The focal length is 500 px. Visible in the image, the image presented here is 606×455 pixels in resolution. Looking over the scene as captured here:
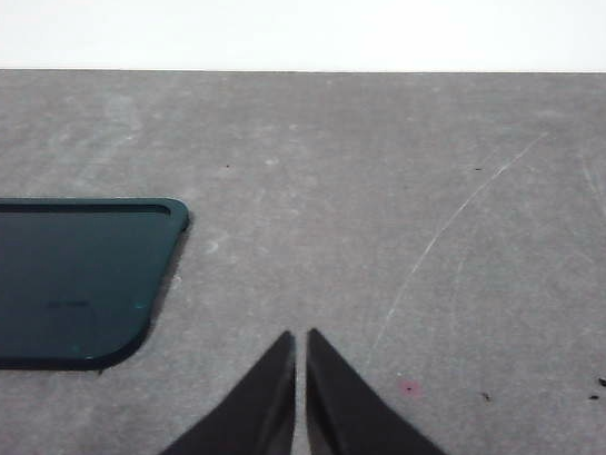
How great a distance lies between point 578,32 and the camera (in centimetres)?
64.4

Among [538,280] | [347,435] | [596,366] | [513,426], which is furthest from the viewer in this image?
[538,280]

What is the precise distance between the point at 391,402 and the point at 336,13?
536mm

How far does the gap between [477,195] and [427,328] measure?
0.550ft

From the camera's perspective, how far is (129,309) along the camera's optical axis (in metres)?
0.293

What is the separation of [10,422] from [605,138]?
1.784 ft

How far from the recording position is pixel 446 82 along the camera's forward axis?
0.650 metres

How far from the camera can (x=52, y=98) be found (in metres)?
0.605

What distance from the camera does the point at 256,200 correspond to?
40.5 centimetres

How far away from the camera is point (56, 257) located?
337 mm

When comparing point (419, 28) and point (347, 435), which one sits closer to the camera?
point (347, 435)

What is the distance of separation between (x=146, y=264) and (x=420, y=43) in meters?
0.494

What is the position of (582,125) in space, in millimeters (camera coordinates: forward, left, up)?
(531, -292, 107)

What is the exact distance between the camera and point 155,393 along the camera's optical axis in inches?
9.81

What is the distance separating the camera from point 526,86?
0.636 metres

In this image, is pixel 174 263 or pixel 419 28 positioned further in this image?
pixel 419 28

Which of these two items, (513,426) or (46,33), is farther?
(46,33)

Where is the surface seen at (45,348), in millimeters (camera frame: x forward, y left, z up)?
(267, 137, -65)

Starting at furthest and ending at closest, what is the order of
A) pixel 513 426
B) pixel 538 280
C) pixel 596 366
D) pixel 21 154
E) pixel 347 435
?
1. pixel 21 154
2. pixel 538 280
3. pixel 596 366
4. pixel 513 426
5. pixel 347 435

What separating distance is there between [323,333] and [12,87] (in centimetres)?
57.2

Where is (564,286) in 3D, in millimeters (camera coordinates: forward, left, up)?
(317, -163, -37)

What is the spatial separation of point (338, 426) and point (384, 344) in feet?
0.665

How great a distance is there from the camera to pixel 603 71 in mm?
672
